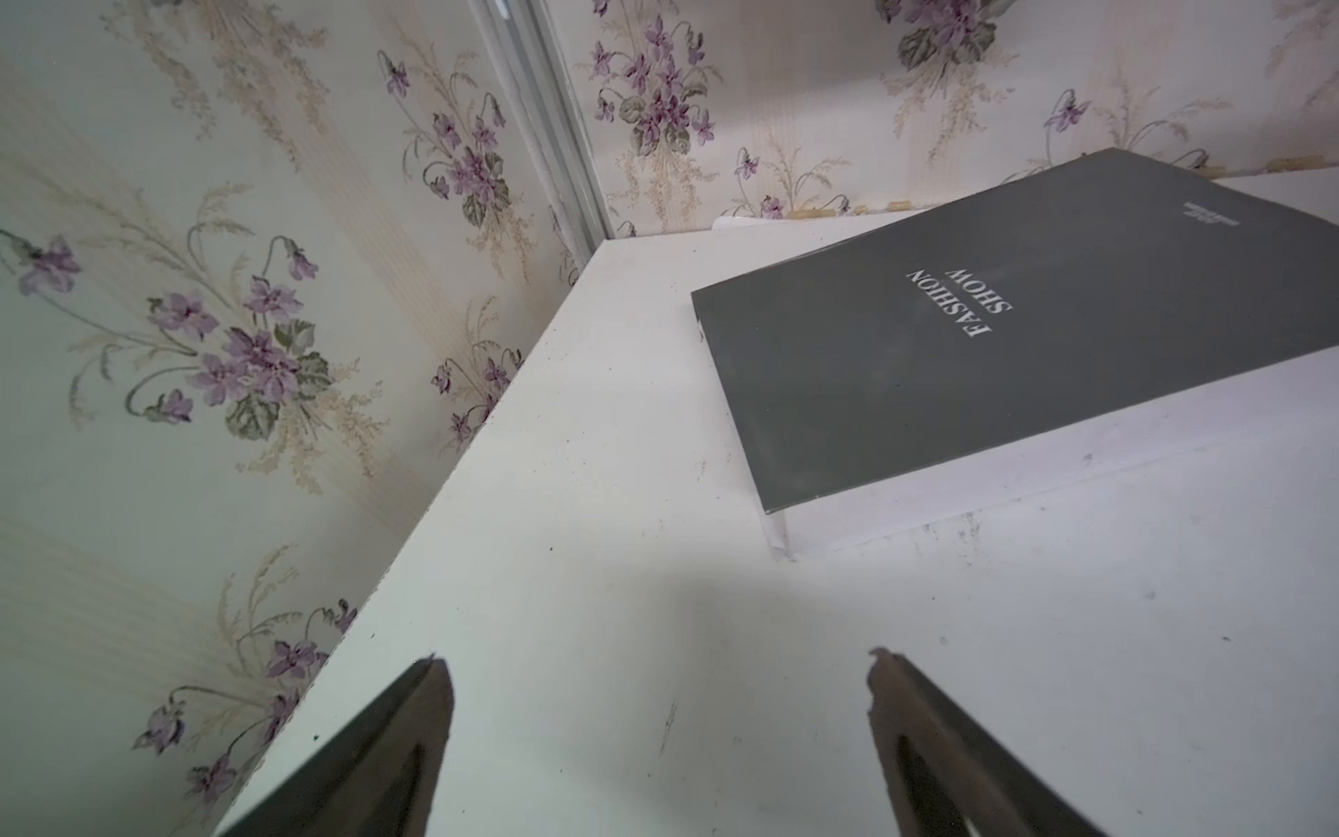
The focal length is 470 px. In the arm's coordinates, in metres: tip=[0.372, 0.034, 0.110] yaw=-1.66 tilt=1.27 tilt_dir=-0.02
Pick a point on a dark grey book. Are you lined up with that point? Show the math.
Dark grey book: at (1104, 286)
Where the gripper would land, going straight down: (733, 784)
Gap right in the image ≈ 0.198 m
Gap up in the image ≈ 0.159 m
Image right, in the arm's axes = (cos(yaw), sin(yaw)) = (cos(-1.66), sin(-1.66)) = (-0.089, -0.996)
Image up, in the arm's axes = (-sin(yaw), cos(yaw)) = (0.996, -0.089)
Move = gap right * image right + gap up * image up = 0.198 * (-0.089, -0.996) + 0.159 * (0.996, -0.089) = (0.141, -0.211) m
New position = tip + move = (0.372, 0.034) + (0.141, -0.211) = (0.513, -0.177) m
Distance to move = sqrt(0.141^2 + (-0.211)^2) = 0.254 m
Lined up (within 0.02 m)? 0.254 >= 0.02, so no
